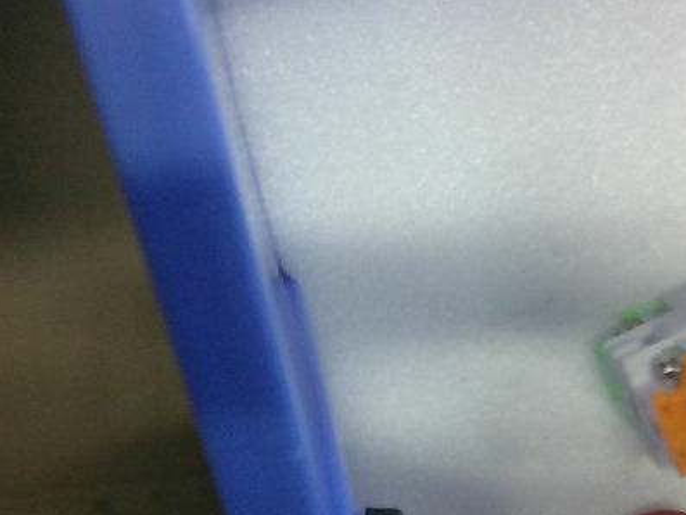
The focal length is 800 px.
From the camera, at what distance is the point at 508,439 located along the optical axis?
0.217 metres

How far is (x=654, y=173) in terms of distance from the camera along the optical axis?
0.204 meters

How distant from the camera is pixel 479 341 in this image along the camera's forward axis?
21.0 cm

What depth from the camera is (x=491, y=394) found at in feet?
0.702

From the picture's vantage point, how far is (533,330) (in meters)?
0.211

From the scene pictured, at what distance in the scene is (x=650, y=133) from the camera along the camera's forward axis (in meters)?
0.202
